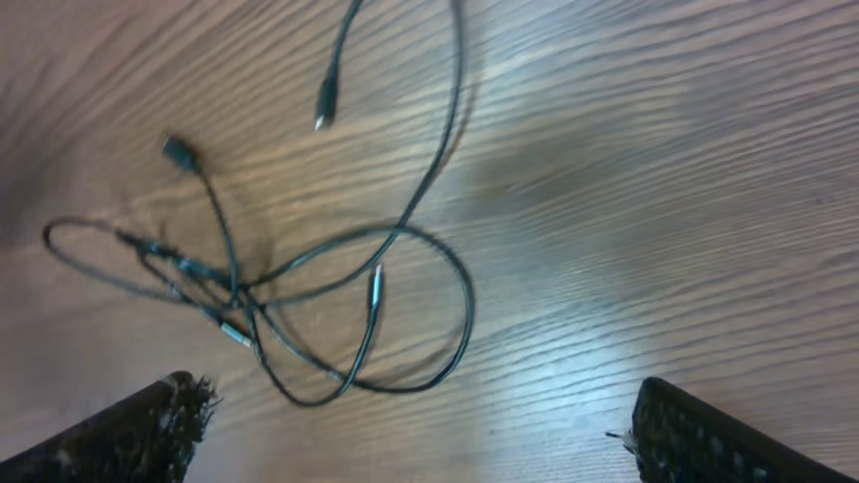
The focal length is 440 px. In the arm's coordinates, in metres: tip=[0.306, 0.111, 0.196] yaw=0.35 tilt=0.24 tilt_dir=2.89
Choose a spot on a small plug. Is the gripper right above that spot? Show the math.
Small plug: pixel (177, 149)
Spot straight below the gripper: (489, 204)
Gap right in the image ≈ -0.228 m
Gap up in the image ≈ 0.031 m
Image right, in the arm's axes = (cos(yaw), sin(yaw)) = (cos(0.35), sin(0.35)) = (0.939, 0.343)
Image up, in the arm's axes = (-sin(yaw), cos(yaw)) = (-0.343, 0.939)
Move = gap right * image right + gap up * image up = -0.228 * (0.939, 0.343) + 0.031 * (-0.343, 0.939) = (-0.225, -0.049) m
Target = tip + move = (0.306, 0.111) + (-0.225, -0.049) = (0.081, 0.062) m
Length of the move = sqrt((-0.225)^2 + (-0.049)^2) = 0.230 m
Lined up (within 0.02 m)? 0.230 >= 0.02, so no
